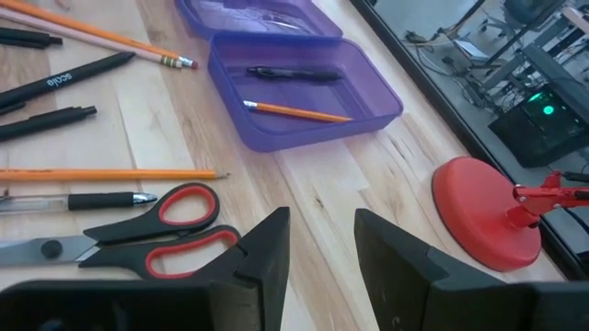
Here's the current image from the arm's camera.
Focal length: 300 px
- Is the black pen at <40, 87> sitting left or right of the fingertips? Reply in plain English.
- Relative to the end effector, the black pen at <40, 87> falls on the left.
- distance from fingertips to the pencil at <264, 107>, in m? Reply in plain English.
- The separation between the fingertips and the pencil at <264, 107> measures 0.231 m.
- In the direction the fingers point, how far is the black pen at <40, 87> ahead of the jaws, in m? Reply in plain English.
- The black pen at <40, 87> lies ahead of the gripper tips, along the gripper axis, by 0.143 m.
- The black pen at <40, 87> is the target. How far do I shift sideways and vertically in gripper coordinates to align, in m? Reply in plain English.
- The alignment correction needed for the black pen at <40, 87> in the end effector's frame is 0.212 m left and 0.033 m up.
